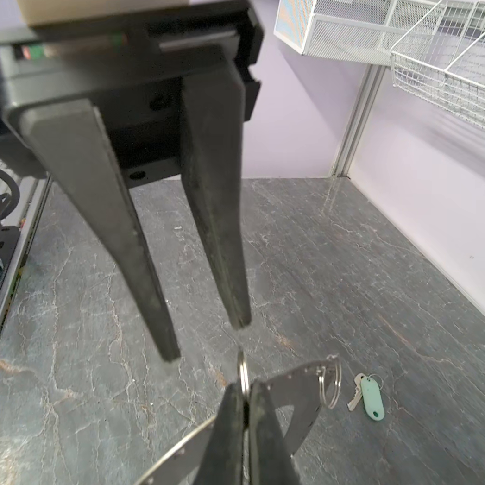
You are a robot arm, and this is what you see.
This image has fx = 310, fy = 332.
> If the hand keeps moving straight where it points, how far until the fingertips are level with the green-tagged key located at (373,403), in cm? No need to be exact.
19cm
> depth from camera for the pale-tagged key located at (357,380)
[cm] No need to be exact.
40cm
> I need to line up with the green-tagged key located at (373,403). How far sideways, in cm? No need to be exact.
16cm to the right
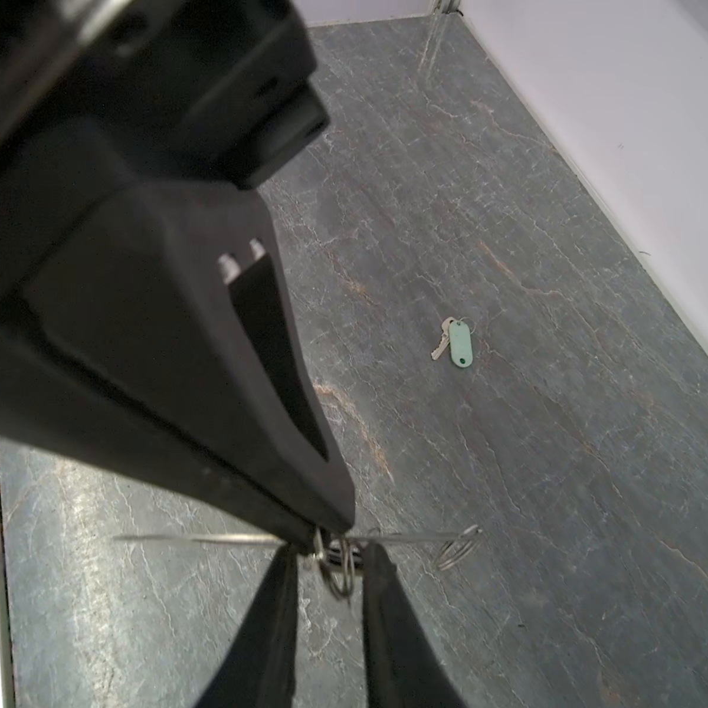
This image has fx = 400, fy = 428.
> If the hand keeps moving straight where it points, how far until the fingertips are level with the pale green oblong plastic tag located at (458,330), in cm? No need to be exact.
32cm
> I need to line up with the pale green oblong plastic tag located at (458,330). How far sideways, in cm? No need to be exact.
14cm to the right
